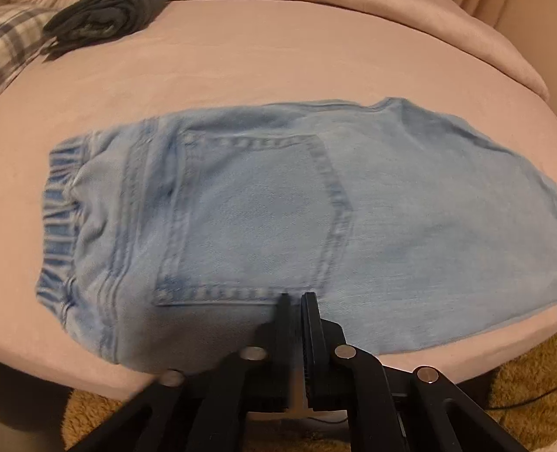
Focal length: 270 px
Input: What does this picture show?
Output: A light blue denim garment lies on a pink fabric-covered surface, with a dark cloth and a plaid cloth near the top left corner and black gripper jaws at the bottom.
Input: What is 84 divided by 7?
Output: 84 divided by 7 is 12.
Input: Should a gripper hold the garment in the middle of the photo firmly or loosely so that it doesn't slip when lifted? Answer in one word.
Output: Firmly
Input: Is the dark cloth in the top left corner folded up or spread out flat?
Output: The dark cloth is folded up.
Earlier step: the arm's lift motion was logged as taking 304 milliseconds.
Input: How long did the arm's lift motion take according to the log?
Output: The lift motion took 304 milliseconds.
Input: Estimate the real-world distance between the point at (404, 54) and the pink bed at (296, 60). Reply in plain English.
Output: Estimated: 23.0 centimetres.
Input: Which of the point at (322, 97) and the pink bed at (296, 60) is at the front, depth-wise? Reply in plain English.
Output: Going with the point at (322, 97).
